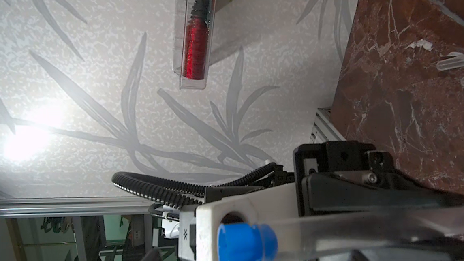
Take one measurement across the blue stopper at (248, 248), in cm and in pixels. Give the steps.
True size ≈ 2.2 cm
Edges: (218, 251), (277, 247)
Size in the image = √((277 - 218)² + (251 - 247)²) = 59 px
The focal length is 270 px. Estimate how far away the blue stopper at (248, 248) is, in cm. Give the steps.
Distance = focal length · true size / size in the image = 270 · 2.2 / 59 = 10.1 cm
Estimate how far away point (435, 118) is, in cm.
41.1
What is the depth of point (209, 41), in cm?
55.7
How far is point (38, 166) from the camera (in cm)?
69.3
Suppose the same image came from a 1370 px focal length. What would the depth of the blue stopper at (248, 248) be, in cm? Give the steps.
Distance = focal length · true size / size in the image = 1370 · 2.2 / 59 = 51.1 cm
